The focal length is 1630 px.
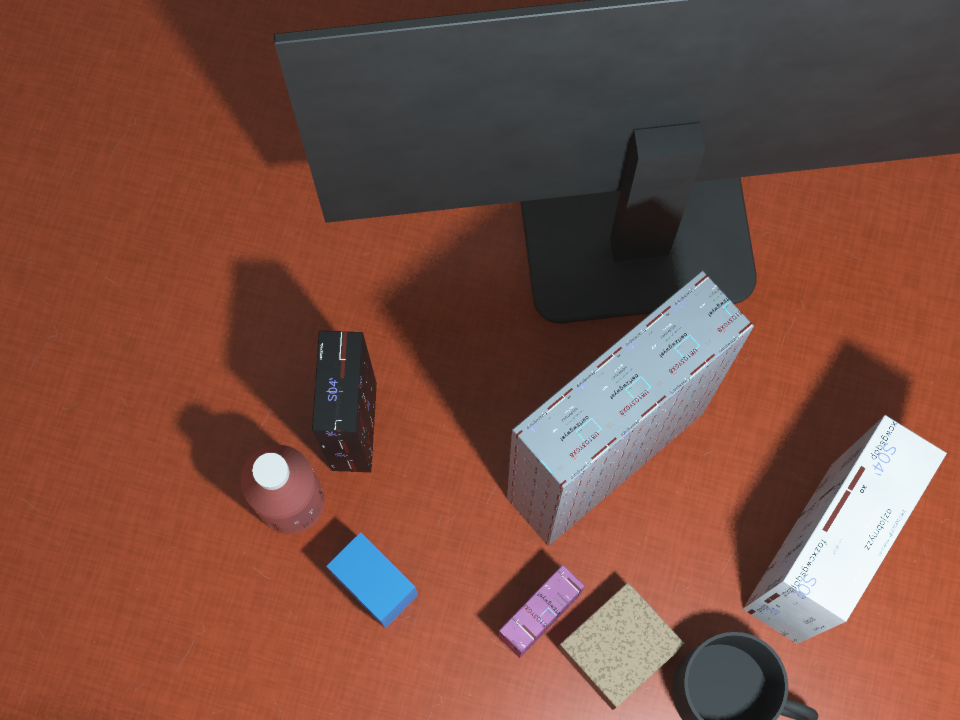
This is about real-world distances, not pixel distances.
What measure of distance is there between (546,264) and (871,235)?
32.4 centimetres

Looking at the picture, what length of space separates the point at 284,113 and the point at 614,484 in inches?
19.94

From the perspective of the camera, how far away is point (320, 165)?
4.385 ft

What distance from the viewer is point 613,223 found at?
1.556 meters

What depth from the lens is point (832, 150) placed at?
1440mm

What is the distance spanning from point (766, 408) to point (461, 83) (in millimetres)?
520

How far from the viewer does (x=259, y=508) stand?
1.427 m

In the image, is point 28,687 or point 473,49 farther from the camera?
point 28,687

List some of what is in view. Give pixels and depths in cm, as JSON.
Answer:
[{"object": "mug", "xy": [734, 682], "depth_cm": 149.4}]

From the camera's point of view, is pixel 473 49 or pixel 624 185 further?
pixel 624 185

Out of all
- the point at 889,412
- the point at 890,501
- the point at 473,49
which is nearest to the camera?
the point at 473,49

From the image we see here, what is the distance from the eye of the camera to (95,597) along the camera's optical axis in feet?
4.987

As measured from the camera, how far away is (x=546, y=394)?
5.145ft

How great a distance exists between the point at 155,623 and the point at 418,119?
559 mm

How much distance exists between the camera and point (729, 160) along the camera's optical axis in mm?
1434

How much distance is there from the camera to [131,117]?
1643 mm

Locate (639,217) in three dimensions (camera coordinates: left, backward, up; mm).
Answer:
(-145, -1473, 129)

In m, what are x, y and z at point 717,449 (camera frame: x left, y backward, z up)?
(-0.227, -1.554, -0.086)
